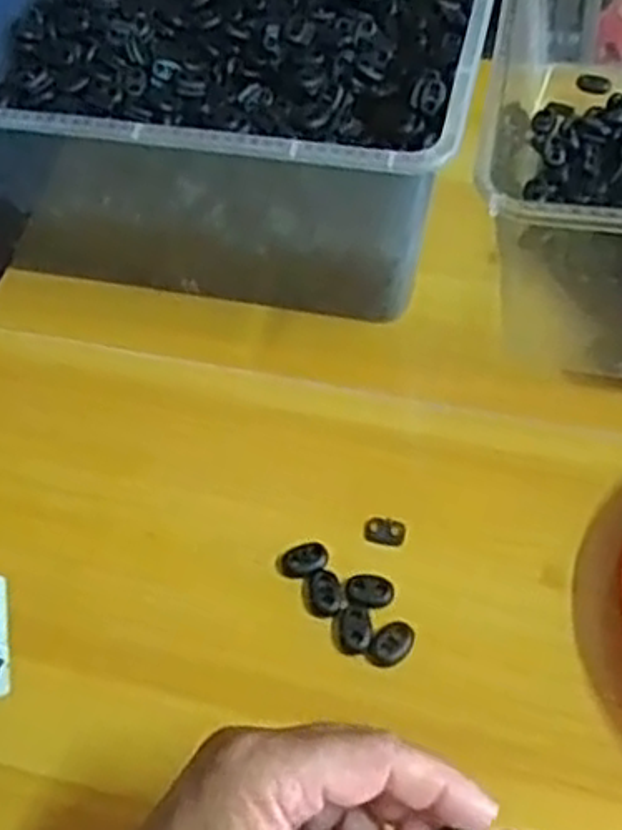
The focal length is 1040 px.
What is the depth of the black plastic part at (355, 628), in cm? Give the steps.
Opposite edges: (352, 606), (352, 656)
Physical span: about 2.2 cm
Span in the image = 656 - 606 = 50 px
Depth = focal length * physical span / span in the image = 1040 * 2.2 / 50 = 45.8 cm
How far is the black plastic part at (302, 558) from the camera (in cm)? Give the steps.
Opposite edges: (277, 570), (327, 550)
Physical span: about 2.6 cm
Span in the image = sqrt((327 - 277)^2 + (570 - 550)^2) = 54 px
Depth = focal length * physical span / span in the image = 1040 * 2.6 / 54 = 50.1 cm
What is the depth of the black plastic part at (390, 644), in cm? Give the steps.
Opposite edges: (368, 644), (414, 644)
Physical span: about 2.0 cm
Span in the image = 414 - 368 = 46 px
Depth = focal length * physical span / span in the image = 1040 * 2.0 / 46 = 45.2 cm
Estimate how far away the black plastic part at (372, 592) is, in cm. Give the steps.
Opposite edges: (345, 591), (394, 591)
Physical span: about 2.3 cm
Span in the image = 394 - 345 = 49 px
Depth = focal length * physical span / span in the image = 1040 * 2.3 / 49 = 48.8 cm
